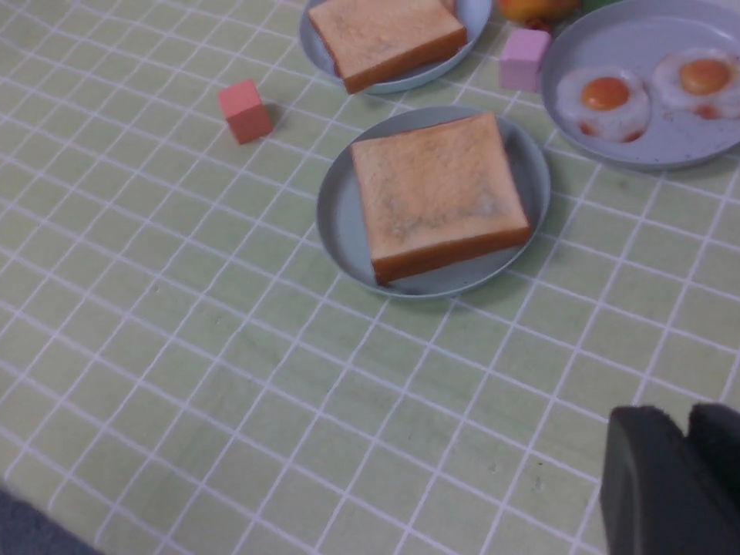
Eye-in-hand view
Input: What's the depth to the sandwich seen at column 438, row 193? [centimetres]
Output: 52.6 cm
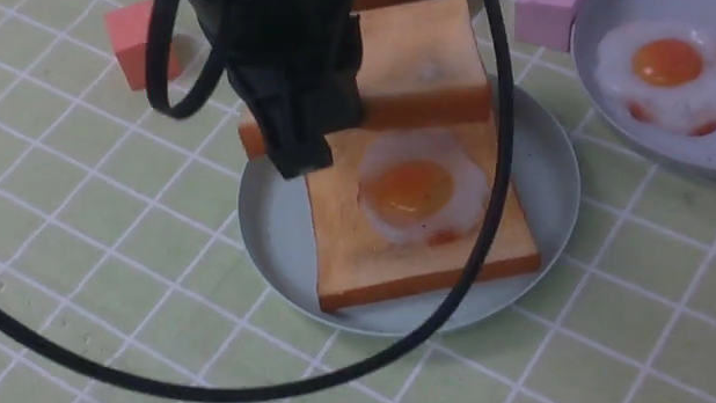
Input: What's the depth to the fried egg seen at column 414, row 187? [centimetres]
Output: 55.5 cm
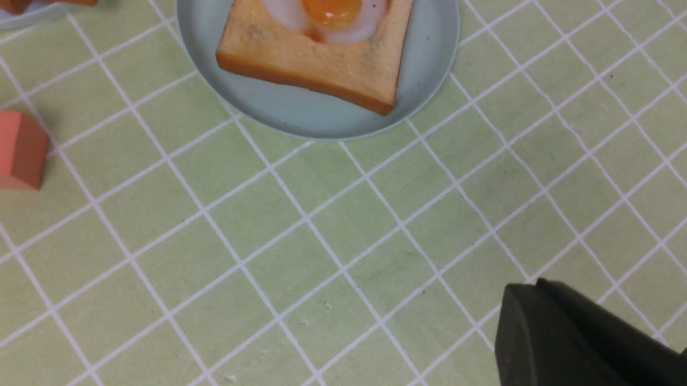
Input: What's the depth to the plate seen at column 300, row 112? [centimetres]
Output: 32.6 cm
